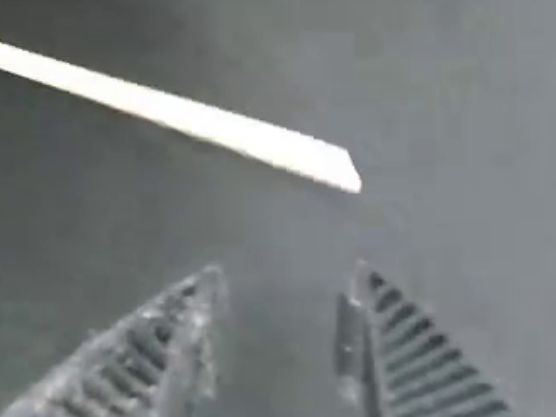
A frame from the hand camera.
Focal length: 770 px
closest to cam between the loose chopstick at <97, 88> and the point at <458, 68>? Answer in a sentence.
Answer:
The closer one is the loose chopstick at <97, 88>.
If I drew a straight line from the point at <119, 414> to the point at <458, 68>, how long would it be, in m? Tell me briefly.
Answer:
About 0.167 m, straight-line.
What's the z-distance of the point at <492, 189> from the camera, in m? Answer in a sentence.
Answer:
The depth is 0.227 m.
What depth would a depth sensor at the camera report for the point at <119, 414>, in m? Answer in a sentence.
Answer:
It's about 0.098 m away.
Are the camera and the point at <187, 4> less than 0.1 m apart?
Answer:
No
